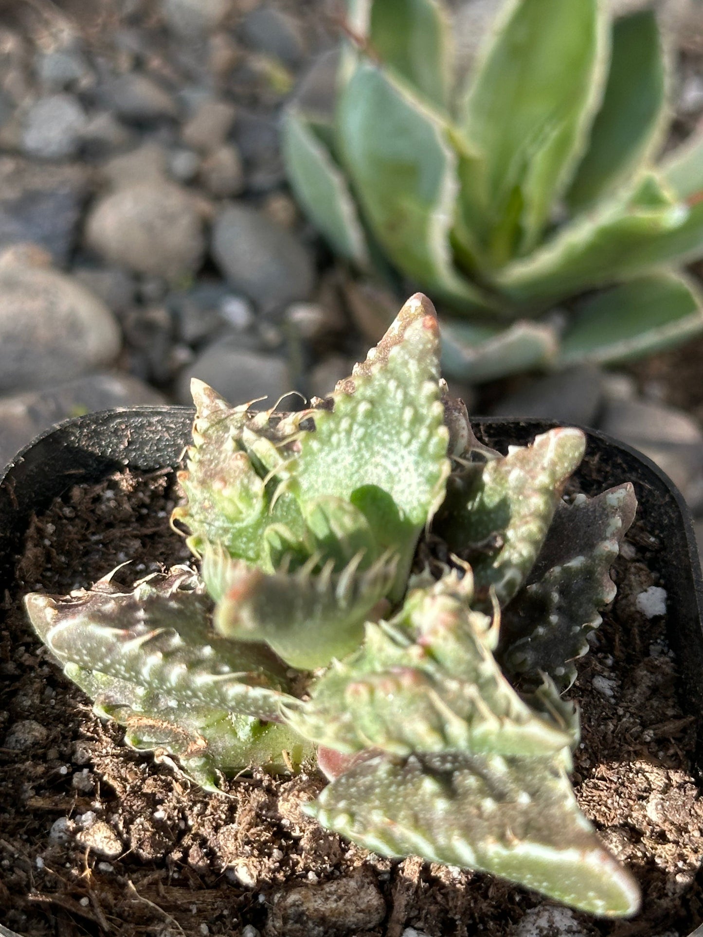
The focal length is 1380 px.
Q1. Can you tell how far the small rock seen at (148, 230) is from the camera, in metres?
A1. Along the camera's viewing axis, the small rock seen at (148, 230) is 0.318 m out.

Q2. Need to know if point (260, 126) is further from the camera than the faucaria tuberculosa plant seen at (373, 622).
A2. Yes.

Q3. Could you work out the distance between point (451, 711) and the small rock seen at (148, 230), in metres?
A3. The direct distance between point (451, 711) and the small rock seen at (148, 230) works out to 0.218 m.

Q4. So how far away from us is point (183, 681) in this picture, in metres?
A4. Point (183, 681) sits 0.133 m from the camera.

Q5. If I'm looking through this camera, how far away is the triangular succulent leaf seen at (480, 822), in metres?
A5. The triangular succulent leaf seen at (480, 822) appears at a camera distance of 0.123 m.

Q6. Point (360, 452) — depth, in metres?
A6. From where the picture was taken, point (360, 452) is about 0.136 m away.

